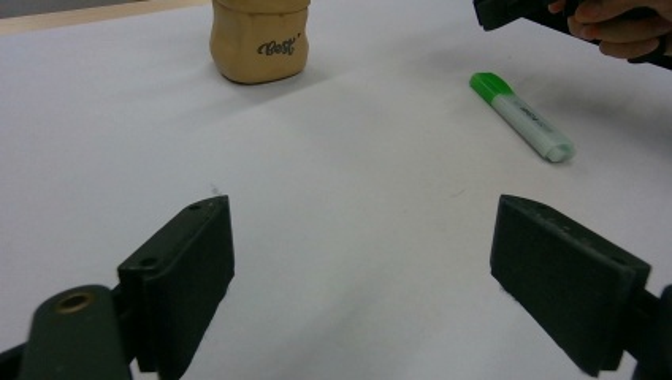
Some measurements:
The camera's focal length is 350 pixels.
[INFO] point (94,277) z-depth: 16 centimetres
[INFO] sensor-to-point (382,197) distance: 22 centimetres
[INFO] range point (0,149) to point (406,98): 29 centimetres
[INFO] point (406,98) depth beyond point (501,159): 4 centimetres
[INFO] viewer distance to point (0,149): 21 centimetres
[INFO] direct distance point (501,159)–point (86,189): 28 centimetres
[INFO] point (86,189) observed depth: 20 centimetres
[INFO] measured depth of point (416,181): 24 centimetres
